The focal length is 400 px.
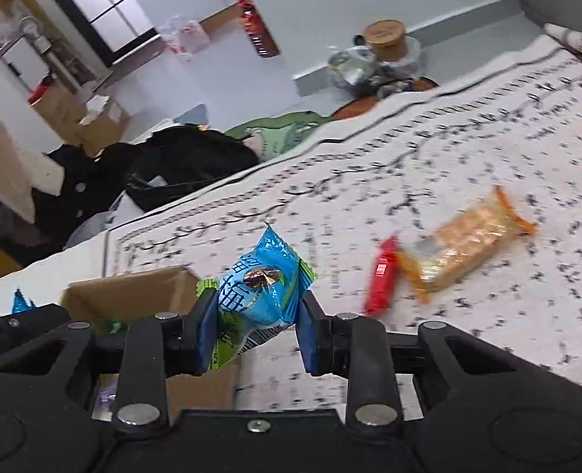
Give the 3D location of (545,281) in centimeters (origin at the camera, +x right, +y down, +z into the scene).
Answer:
(17.8, 3.5, 24.1)

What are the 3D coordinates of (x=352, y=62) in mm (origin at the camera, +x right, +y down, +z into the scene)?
(188, -507, 1105)

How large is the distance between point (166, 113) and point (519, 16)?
1.559 meters

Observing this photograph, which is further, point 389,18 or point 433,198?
point 389,18

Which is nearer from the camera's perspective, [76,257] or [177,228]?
[177,228]

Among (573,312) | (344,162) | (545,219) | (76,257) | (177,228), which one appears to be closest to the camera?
(573,312)

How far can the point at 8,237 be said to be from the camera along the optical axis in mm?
1303

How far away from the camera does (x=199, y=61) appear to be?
196.8 cm

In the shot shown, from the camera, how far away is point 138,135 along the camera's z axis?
5.744 ft

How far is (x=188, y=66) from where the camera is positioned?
2005 millimetres

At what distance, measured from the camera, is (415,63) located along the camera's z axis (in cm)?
109.0

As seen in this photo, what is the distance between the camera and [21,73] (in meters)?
2.020

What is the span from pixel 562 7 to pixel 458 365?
129.5cm

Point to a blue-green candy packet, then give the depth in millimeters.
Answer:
(261, 291), 127 millimeters

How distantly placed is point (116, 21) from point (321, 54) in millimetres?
2119

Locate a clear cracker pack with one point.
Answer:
(464,247)

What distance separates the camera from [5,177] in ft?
3.279

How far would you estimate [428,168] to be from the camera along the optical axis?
348 mm

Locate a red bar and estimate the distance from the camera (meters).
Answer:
(380, 277), 0.291 meters

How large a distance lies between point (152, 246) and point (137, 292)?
0.152 metres
